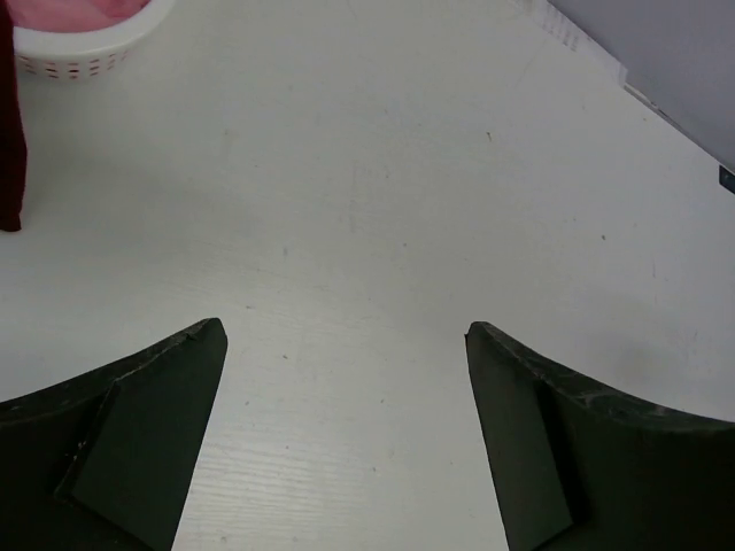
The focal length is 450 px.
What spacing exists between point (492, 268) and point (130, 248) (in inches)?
12.83

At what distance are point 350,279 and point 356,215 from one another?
5.6cm

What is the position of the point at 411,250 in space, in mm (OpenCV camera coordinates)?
(48, -26, 409)

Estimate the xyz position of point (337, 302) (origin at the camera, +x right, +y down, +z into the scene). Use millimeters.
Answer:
(-18, 18, 369)

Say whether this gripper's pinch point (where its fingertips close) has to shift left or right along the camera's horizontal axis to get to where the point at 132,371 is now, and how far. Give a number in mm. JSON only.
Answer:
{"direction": "left", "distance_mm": 44}

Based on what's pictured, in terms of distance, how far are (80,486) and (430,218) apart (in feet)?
1.233

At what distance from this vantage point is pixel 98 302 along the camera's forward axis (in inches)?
11.37

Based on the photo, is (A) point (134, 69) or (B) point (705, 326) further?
(B) point (705, 326)

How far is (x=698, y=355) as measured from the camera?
24.70 inches

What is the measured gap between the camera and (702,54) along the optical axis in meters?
0.579

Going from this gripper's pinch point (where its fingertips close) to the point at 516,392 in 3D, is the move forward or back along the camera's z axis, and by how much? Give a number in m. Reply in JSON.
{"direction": "back", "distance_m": 0.046}

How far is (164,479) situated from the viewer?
0.109 meters

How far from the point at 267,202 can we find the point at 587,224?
1.282 feet

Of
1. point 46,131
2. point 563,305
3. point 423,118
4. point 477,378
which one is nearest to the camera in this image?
point 477,378

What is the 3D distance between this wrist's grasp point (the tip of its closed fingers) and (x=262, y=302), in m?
0.202

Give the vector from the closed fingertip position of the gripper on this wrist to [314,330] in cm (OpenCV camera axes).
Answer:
(-3.0, 2.3, 20.8)

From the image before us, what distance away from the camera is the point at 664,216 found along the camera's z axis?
619 mm

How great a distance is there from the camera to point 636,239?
581mm

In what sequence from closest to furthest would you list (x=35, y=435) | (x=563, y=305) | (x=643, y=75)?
(x=35, y=435) < (x=563, y=305) < (x=643, y=75)

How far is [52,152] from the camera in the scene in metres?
0.283

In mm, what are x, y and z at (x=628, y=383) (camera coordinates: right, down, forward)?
(332, 128, 550)

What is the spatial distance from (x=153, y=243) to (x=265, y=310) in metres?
0.091

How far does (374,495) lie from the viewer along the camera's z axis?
36.9 cm

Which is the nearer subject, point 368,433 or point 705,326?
point 368,433

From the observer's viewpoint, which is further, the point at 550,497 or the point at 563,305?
the point at 563,305

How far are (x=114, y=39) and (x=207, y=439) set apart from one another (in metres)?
0.249

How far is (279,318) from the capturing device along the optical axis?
1.132 feet
